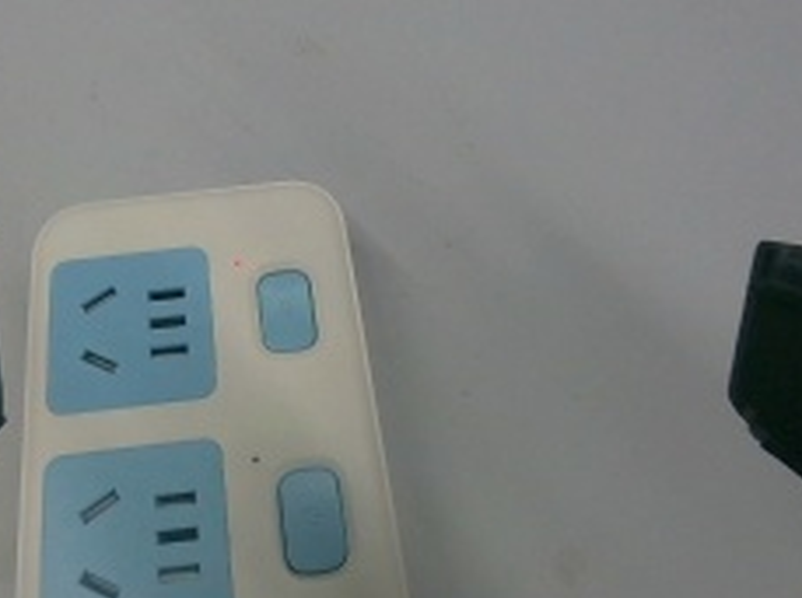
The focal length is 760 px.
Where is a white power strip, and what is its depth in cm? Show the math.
Position in the image: (201, 414)
Edge pixels: (26, 410), (376, 410)
Apparent size = 376 - 26 = 350 px
Physical size ~ 6.9 cm
Distance from the camera = focal length * physical size / apparent size = 760 * 6.9 / 350 = 15.0 cm
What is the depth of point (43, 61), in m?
0.23
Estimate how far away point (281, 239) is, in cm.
16.7
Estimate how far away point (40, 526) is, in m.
0.14
